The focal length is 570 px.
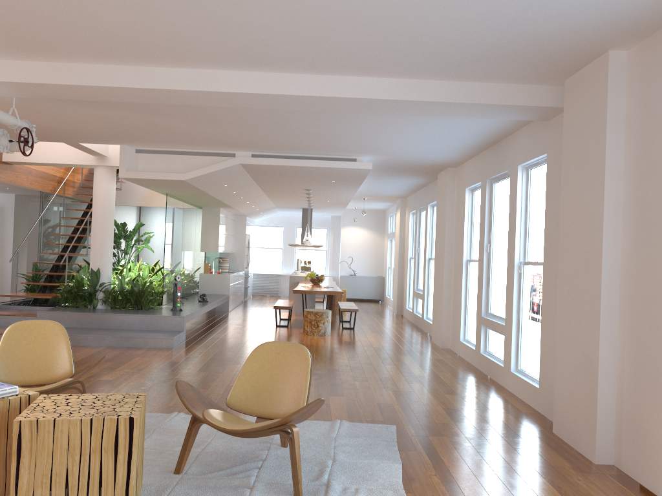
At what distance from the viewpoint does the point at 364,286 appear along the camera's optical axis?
16.8m

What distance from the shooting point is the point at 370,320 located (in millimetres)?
11972

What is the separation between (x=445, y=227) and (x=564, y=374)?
4444mm

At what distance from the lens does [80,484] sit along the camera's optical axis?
107 inches

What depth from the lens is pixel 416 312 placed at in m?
11.7

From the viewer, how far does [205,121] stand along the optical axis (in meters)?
6.09

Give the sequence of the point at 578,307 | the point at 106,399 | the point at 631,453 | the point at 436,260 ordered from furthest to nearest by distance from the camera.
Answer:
1. the point at 436,260
2. the point at 578,307
3. the point at 631,453
4. the point at 106,399

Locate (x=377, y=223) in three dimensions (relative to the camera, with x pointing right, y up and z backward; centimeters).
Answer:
(139, 73, -1723)

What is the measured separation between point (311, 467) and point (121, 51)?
10.7 ft

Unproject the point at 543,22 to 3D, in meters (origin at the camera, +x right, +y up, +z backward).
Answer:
(1.29, 1.37, -3.47)

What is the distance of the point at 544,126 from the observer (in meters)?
5.28

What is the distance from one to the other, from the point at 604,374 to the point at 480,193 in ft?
13.5

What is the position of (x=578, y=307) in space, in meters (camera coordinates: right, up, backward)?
(1.81, -0.44, -4.18)

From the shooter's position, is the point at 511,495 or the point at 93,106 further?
the point at 93,106

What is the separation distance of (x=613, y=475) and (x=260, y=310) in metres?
10.0

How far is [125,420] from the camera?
276 cm

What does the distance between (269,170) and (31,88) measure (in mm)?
3929

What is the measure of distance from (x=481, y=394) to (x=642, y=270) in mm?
2530

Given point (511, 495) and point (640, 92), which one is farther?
point (640, 92)

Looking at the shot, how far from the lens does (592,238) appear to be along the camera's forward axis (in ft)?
13.2

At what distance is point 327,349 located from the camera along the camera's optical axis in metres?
8.05

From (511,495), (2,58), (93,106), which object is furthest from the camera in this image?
(93,106)

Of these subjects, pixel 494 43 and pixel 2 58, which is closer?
pixel 494 43
